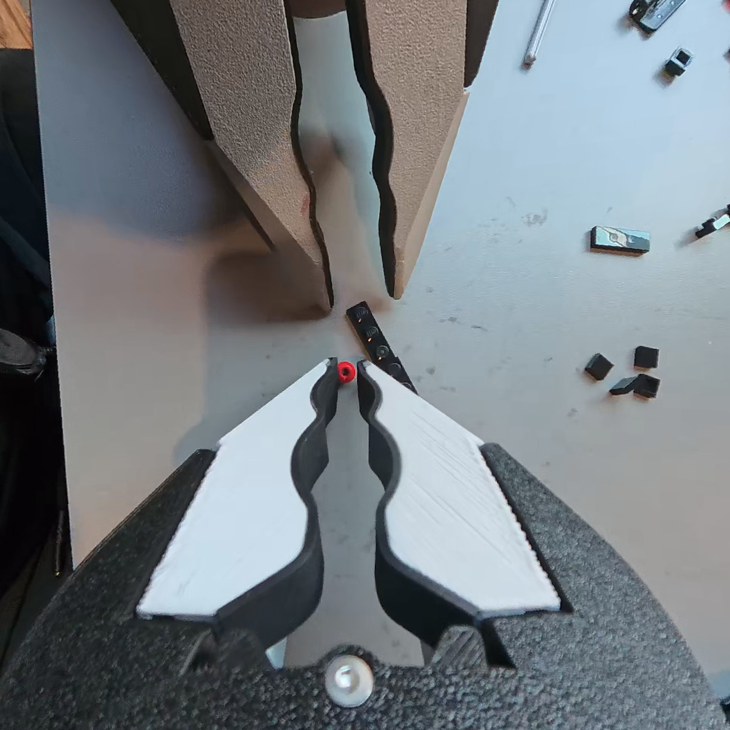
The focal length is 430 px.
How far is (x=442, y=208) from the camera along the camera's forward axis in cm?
17.7

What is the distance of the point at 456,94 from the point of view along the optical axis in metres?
0.120

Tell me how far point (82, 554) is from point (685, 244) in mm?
263

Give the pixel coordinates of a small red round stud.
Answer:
(345, 371)

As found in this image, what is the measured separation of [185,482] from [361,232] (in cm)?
11.9

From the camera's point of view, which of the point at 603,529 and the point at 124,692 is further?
the point at 603,529

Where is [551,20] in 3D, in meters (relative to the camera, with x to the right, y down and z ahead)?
(0.077, -0.141, 0.196)

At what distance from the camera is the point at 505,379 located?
0.555 feet

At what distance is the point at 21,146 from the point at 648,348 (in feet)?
1.165

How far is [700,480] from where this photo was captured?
17.4 cm

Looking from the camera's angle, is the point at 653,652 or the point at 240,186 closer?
the point at 653,652

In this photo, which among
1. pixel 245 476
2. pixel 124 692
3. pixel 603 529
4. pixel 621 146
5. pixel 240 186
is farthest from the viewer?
pixel 621 146

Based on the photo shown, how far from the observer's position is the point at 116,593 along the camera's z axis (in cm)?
6.1

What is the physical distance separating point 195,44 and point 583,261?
0.499 ft

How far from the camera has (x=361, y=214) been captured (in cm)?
17.1

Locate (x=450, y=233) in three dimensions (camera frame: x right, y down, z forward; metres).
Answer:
(0.033, -0.050, 0.175)

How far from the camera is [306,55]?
7.02 inches

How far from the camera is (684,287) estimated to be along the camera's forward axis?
0.186 meters
